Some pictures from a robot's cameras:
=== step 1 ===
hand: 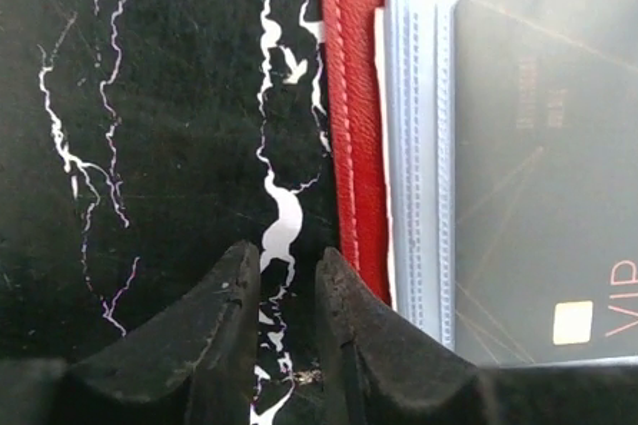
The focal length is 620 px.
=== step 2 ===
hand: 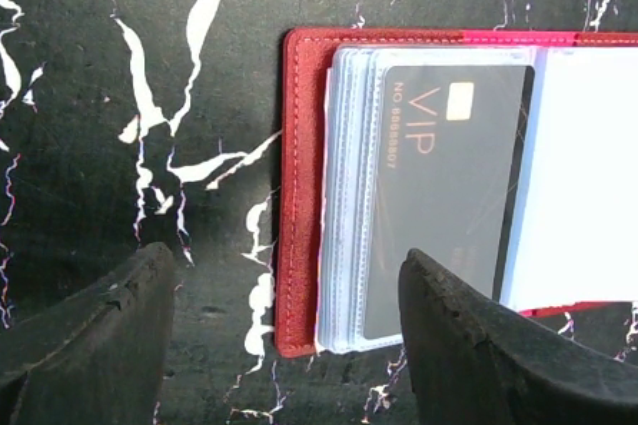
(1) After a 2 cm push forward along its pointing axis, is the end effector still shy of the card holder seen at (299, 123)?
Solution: Yes
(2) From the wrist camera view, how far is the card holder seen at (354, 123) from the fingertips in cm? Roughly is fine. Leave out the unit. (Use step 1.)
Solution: 4
